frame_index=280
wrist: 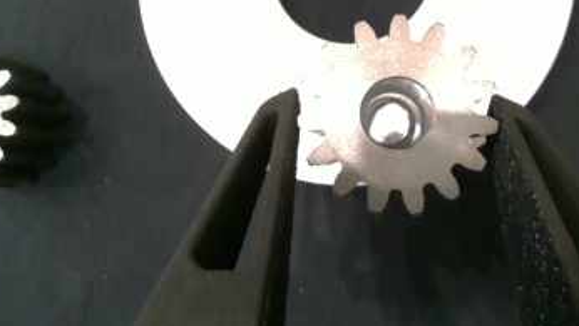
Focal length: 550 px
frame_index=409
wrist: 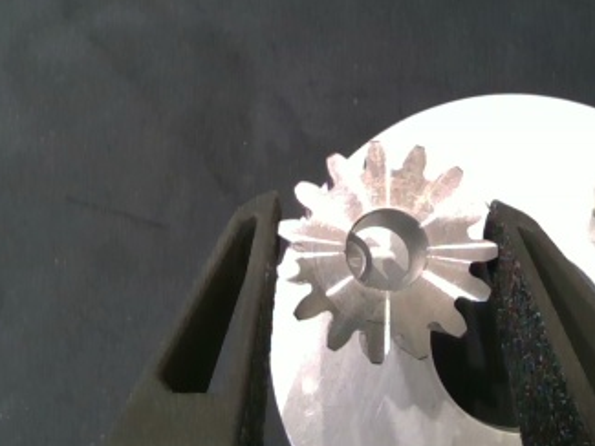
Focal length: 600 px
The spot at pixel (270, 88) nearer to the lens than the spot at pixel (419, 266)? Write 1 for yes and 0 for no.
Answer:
0
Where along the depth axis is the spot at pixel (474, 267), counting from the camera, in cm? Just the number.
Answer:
11.7
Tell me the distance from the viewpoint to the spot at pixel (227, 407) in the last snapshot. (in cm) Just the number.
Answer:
7.4
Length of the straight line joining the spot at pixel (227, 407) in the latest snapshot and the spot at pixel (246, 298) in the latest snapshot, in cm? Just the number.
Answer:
2.2
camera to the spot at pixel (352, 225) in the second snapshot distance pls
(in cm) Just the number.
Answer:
10.9
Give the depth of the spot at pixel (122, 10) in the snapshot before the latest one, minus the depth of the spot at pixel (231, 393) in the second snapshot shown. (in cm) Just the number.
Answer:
11.1
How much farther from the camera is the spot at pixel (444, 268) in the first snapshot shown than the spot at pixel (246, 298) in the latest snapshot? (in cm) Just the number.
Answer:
7.5
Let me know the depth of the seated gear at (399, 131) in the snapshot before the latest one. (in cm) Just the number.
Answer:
11.3
